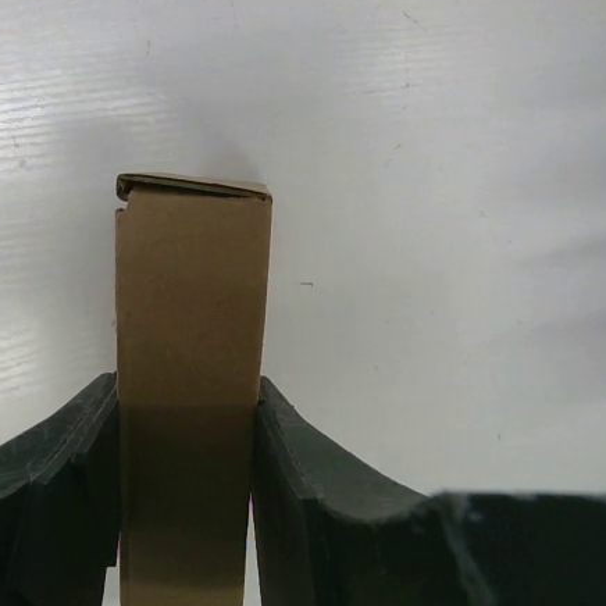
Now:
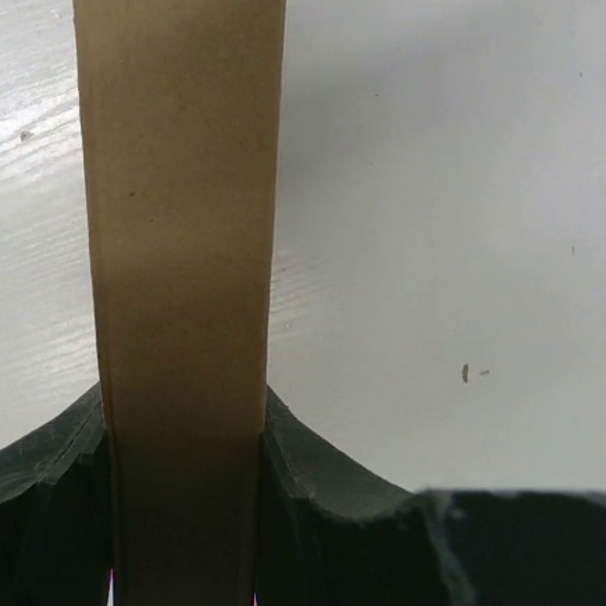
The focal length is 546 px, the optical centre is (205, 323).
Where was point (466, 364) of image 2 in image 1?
hidden
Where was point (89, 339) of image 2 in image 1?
hidden
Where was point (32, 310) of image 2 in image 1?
hidden
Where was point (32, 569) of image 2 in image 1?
on the gripper
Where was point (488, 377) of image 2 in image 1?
hidden
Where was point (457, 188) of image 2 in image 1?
[432, 389]
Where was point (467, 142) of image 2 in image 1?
[443, 358]
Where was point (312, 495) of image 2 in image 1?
on the gripper
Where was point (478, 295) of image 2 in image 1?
[433, 463]
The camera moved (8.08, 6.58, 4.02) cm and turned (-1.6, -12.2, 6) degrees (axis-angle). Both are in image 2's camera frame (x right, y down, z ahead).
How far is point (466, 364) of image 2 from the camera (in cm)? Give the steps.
Same point in image 1: hidden, so can't triangulate
Estimated depth ≈ 24.4 cm
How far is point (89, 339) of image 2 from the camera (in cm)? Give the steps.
Same point in image 1: hidden, so can't triangulate
Estimated depth ≈ 23.7 cm
